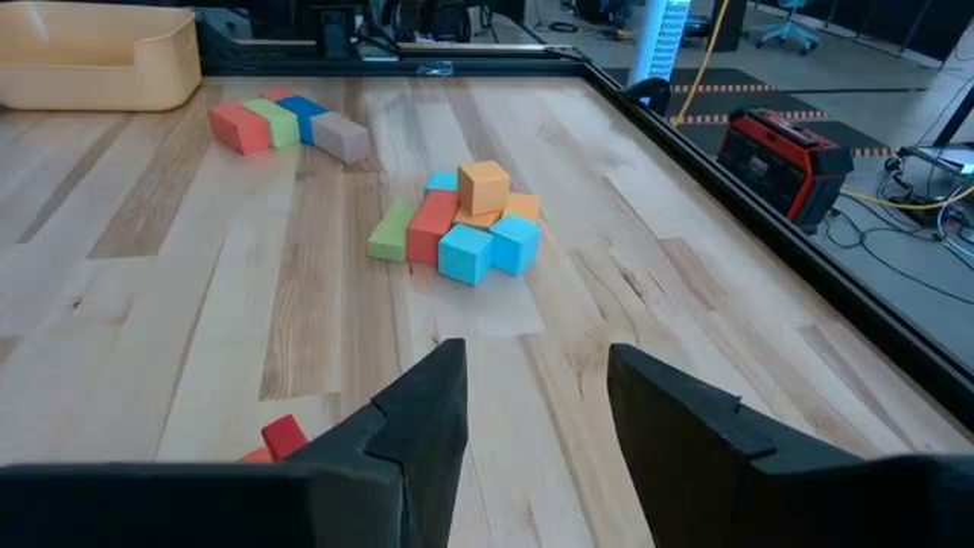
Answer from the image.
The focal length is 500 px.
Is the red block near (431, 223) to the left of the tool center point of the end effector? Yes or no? yes
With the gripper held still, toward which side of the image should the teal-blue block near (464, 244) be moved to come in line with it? right
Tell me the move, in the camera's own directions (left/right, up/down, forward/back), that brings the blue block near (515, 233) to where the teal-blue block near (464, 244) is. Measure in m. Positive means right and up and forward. [-0.036, -0.009, -0.013]
